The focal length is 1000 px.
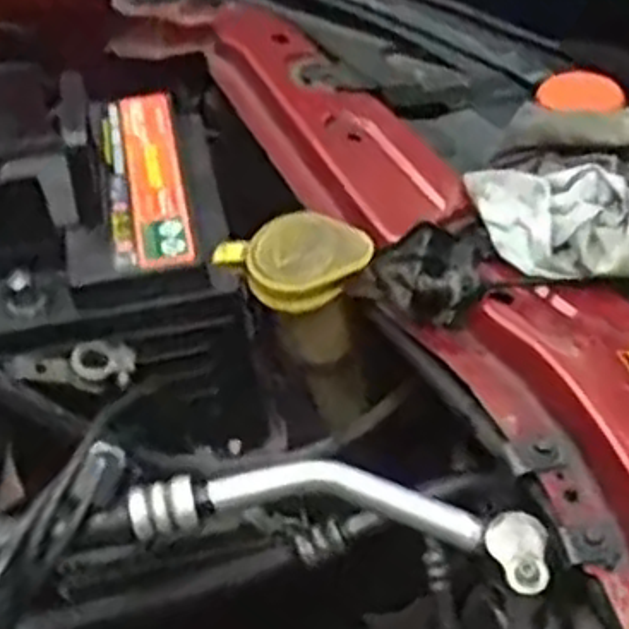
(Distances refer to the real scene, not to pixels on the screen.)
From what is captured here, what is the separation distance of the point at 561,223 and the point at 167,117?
0.325 m

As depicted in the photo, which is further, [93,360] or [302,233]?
[93,360]

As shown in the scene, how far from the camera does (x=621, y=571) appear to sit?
0.449m

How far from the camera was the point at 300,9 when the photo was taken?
0.847 metres

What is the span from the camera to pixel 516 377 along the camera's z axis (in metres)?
0.548

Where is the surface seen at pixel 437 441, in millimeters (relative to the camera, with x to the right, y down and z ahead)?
(90, 93, 728)

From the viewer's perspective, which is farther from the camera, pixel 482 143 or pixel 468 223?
pixel 482 143

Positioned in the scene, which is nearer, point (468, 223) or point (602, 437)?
point (602, 437)

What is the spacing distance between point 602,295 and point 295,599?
16.35 inches

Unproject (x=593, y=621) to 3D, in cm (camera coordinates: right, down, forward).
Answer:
(14.4, 15.8, 49.4)

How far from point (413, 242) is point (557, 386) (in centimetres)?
12.1

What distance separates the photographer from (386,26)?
0.822 metres

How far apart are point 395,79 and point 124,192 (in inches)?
8.89

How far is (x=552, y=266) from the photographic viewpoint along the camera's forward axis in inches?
24.00

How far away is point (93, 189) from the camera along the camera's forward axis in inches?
27.11

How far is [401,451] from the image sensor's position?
74.0 centimetres

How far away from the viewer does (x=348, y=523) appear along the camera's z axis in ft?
2.013

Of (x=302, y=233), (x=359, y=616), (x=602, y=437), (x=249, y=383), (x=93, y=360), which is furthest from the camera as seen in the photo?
(x=359, y=616)

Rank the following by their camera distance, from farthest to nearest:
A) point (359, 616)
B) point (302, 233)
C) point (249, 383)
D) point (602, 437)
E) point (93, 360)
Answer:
point (359, 616), point (249, 383), point (93, 360), point (302, 233), point (602, 437)

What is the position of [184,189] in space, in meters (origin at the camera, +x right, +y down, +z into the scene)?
(-0.087, -0.083, 0.716)

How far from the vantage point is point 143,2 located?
2.924ft

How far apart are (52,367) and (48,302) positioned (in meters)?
0.041

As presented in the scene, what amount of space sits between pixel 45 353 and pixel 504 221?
30.2 centimetres
